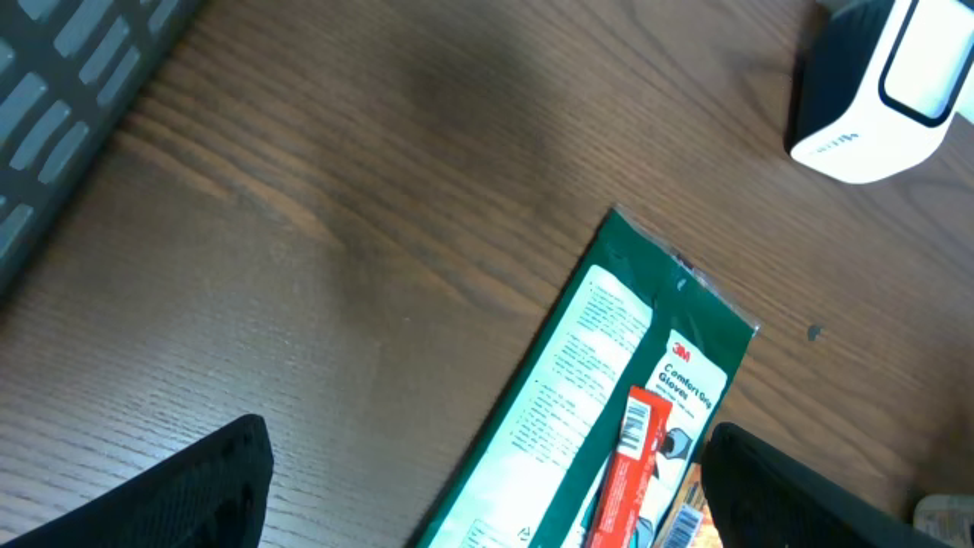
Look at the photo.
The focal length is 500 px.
Rotate this image 180 degrees: would the white scanner then appear higher than the green packet located at (641, 329)?
Answer:
No
Which direction, right or left as seen in the image, should the orange-edged packet located at (647, 408) be nudged to get it farther from the white scanner?
Answer:
Left
Turned a quarter turn clockwise, would the orange-edged packet located at (647, 408) sit above the white scanner in the picture?
Answer:
Yes
Of the two upright gridlines in a rule-of-thirds overlay, which one, right or left, is closer to the grey basket located at (82, 46)?
Answer:
Left
Measuring x from the photo's centre, increasing to the left, is the grey basket located at (82, 46)'s horizontal error negative or positive?
Answer:
Positive
